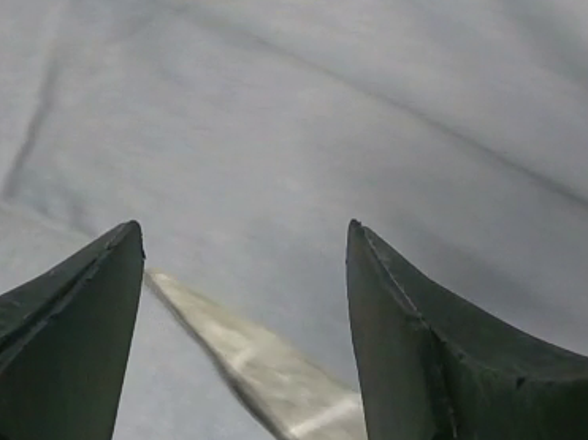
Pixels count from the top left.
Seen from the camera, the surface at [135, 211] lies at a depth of 9.6 inches.
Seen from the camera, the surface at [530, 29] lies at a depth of 7.9 inches.
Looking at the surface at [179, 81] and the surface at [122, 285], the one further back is the surface at [179, 81].
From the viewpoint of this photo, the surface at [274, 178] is 9.1 inches away.
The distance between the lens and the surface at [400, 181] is 8.8 inches.
